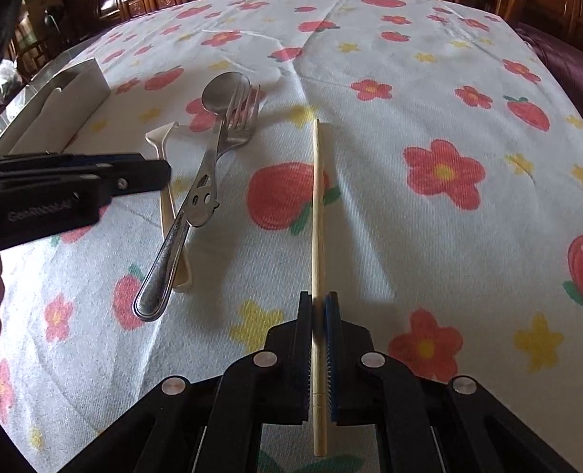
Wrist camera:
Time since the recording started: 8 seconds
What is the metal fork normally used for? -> It is used for picking up and eating food.
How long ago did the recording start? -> 8 seconds ago
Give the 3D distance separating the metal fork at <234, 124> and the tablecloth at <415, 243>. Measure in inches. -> 5.9
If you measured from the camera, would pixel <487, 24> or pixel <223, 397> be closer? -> pixel <223, 397>
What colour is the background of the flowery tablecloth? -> White or pale grey
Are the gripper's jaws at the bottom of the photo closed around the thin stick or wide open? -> The jaws are closed around the stick.
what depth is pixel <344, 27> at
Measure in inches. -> 11.6
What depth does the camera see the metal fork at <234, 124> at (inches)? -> 8.0
